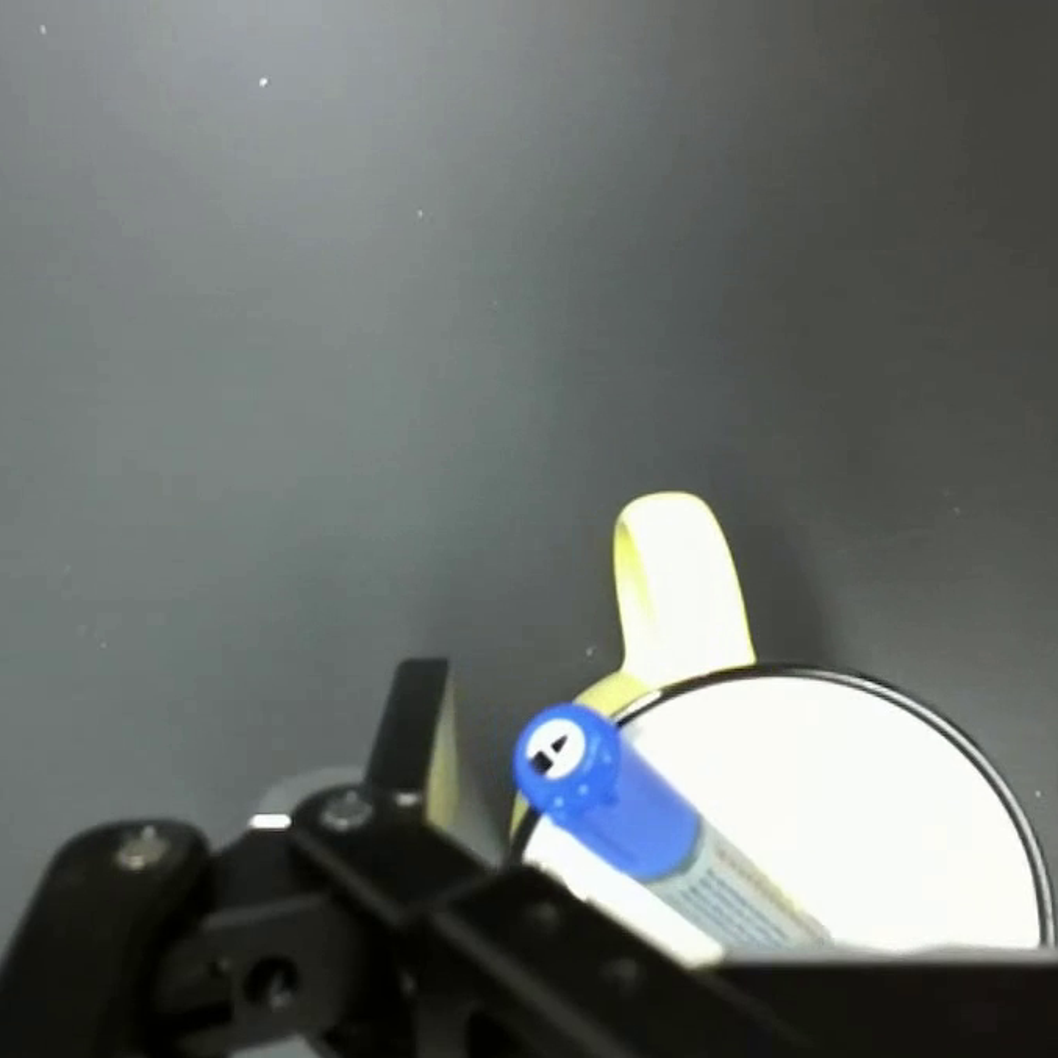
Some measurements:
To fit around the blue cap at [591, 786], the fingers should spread 1.6cm.
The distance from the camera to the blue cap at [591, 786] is 17.0cm.
